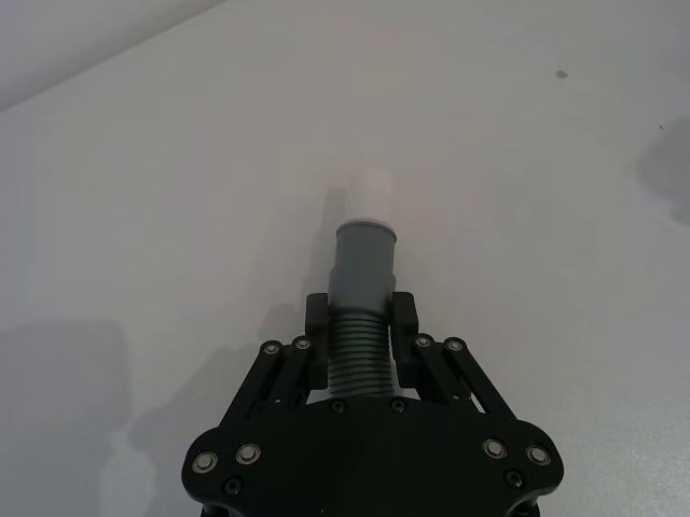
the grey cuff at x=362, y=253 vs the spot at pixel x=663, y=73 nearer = the grey cuff at x=362, y=253
